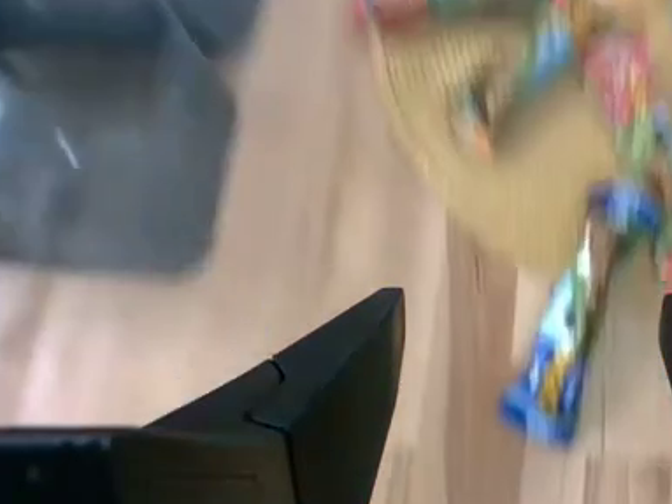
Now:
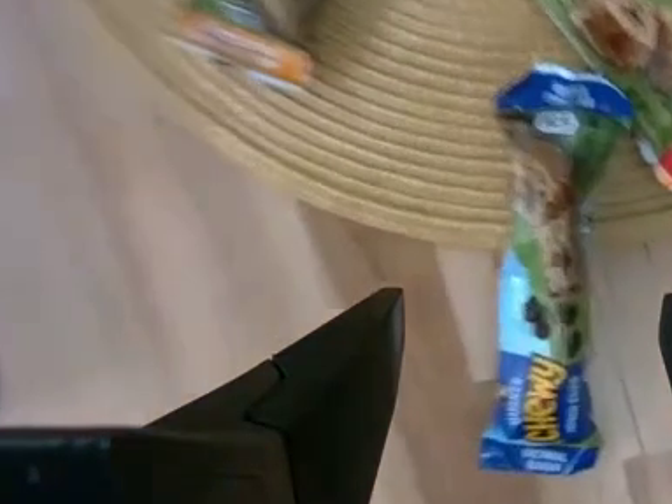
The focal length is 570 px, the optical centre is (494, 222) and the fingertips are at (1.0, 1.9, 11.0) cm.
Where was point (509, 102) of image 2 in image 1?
[594, 189]
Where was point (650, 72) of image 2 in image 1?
out of view
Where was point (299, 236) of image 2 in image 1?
[441, 238]
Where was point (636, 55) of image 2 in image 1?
[667, 199]
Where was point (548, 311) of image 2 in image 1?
[579, 317]
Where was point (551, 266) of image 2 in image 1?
[591, 291]
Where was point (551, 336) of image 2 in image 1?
[575, 335]
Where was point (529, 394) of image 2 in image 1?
[548, 370]
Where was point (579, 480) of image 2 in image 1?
[552, 459]
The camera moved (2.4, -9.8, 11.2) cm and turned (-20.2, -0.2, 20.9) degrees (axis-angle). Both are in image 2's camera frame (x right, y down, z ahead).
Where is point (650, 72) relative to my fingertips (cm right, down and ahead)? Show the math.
Match in image 1: out of view, so can't triangulate
Estimated depth ~ 16.6 cm
Right of the camera = (x - centre x) * depth / focal length = (650 - 494) * 16.6 / 570 = 4.5 cm
Down from the camera = (y - centre y) * depth / focal length = (72 - 222) * 16.6 / 570 = -4.4 cm
Offset = (right, down, depth) - fingertips = (4.5, -4.4, 16.6) - (1.0, 1.9, 11.0) = (3.5, -6.3, 5.6) cm
Would the fingertips close on that exact spot? no
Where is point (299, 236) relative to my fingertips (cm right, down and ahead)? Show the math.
Match in image 1: (441, 238)
Lens distortion: small
With the camera's turn undone = (441, 238) rotated by (20.2, 0.2, -20.9) degrees = (412, 54)
Disparity in y = 54 - 236 = -182 px
Pixels from centre = 54 - 222 = -168 px
Depth = (focal length * move down - pixels from centre * move ahead) / disparity = (570 * (-9.8) - (-168) * 11.2) / (-182) = (-5586 - (-1881.6)) / (-182) = -3704.4 / (-182) = 20.4 cm
Right of the camera = (x - centre x) * depth / focal length = (299 - 494) * 20.4 / 570 = -7.0 cm
Down from the camera = (y - centre y) * depth / focal length = (236 - 222) * 20.4 / 570 = 0.5 cm
Offset = (right, down, depth) - fingertips = (-7.0, 0.5, 20.4) - (1.0, 1.9, 11.0) = (-8.0, -1.4, 9.4) cm
Would the fingertips close on that exact spot? no
